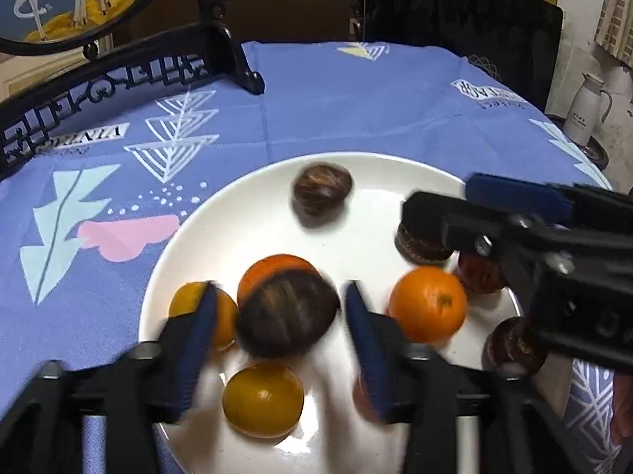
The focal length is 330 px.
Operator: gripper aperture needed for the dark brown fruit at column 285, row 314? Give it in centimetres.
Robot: About 3.8 centimetres across.
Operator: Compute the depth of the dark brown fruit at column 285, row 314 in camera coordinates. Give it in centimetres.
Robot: Somewhere near 10.3 centimetres.
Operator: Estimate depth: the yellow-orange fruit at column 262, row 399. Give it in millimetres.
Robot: Estimated at 118 millimetres.
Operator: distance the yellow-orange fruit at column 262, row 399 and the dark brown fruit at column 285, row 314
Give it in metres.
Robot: About 0.048 metres apart.
